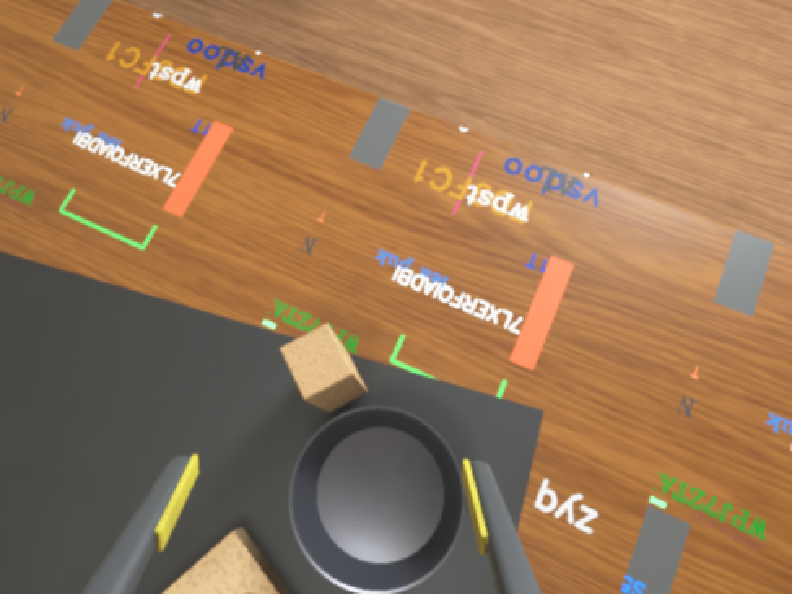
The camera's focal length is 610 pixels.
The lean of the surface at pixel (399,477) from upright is 90 deg.
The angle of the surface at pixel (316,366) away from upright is 90 deg.
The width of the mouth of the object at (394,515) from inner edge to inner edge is 10.5 cm.
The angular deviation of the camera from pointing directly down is 14 deg.
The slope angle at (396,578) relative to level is 75 deg.
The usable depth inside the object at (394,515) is 3.5 cm.
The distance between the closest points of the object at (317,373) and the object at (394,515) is 1.0 cm.
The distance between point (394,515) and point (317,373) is 12.9 cm.
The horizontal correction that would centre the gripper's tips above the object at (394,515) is 2.2 cm.
